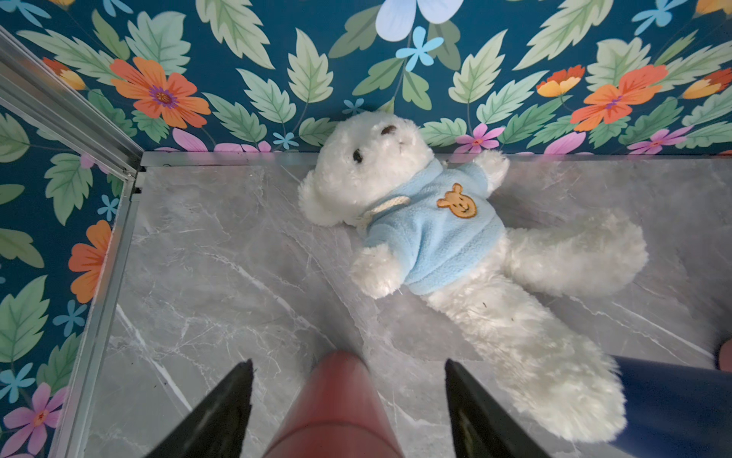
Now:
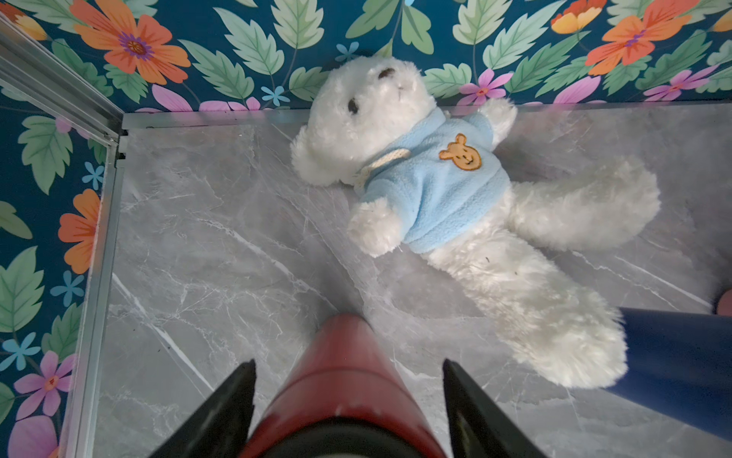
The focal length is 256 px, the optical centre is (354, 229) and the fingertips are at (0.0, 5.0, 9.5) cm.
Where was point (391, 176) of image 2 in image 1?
[392, 222]
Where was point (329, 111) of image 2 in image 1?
[335, 159]
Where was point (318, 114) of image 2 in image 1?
[325, 161]
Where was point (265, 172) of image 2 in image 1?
[272, 210]
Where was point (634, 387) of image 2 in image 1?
[635, 442]
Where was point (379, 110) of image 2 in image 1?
[382, 162]
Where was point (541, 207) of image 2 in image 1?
[535, 254]
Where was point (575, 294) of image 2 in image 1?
[570, 343]
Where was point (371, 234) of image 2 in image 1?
[372, 277]
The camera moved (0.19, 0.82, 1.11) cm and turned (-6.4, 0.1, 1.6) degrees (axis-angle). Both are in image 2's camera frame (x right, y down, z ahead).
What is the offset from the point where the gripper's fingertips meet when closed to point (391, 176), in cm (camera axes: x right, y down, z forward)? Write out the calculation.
Same point in image 1: (392, 222)
Lens distortion: small, but non-square pixels can throw off triangulation
Depth by eye ≈ 20.2 cm
Right of the camera ≈ 3.0 cm
Down from the camera ≈ -3.9 cm
From the fingertips = (right, down, depth) - fingertips = (3.0, -3.9, 20.2) - (0.0, 5.0, 9.5) = (3.0, -8.9, 10.7) cm
Would the fingertips close on that exact spot? no
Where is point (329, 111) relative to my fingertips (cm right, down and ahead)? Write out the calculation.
Same point in image 1: (335, 159)
Lens distortion: small, but non-square pixels can throw off triangulation
Depth by eye ≈ 22.6 cm
Right of the camera ≈ -2.1 cm
Down from the camera ≈ -9.8 cm
From the fingertips = (right, down, depth) - fingertips = (-2.1, -9.8, 22.6) - (0.0, 5.0, 9.5) = (-2.1, -14.8, 13.1) cm
Would the fingertips close on that exact spot? no
